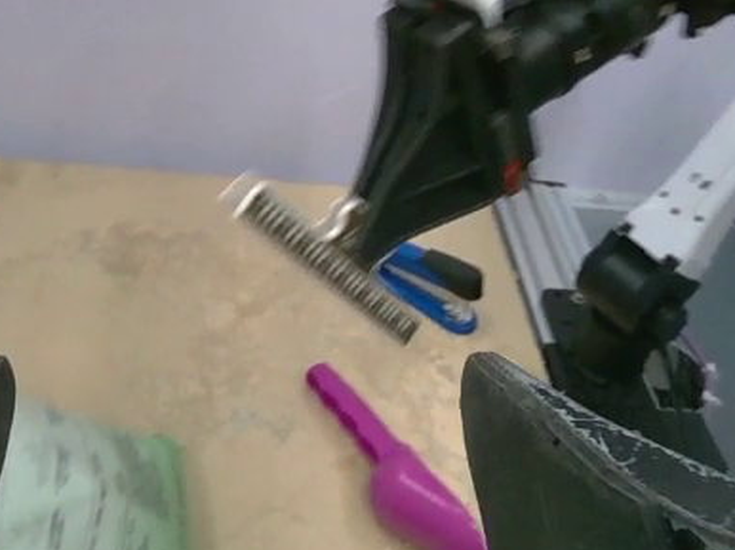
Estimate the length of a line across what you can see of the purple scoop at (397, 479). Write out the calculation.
Actual span ≈ 4.7 cm
Edge pixels: (372, 504), (419, 459)
Apparent span = √((419 − 372)² + (504 − 459)²) = 65 px
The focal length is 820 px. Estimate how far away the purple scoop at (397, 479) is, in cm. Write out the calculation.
Depth = focal length × actual span ÷ apparent span = 820 × 4.7 ÷ 65 = 59.3 cm
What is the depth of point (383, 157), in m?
0.413
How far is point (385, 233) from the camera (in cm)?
41.8
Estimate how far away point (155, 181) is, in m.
0.922
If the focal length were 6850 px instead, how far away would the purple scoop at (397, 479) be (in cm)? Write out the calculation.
Depth = focal length × actual span ÷ apparent span = 6850 × 4.7 ÷ 65 = 495.3 cm
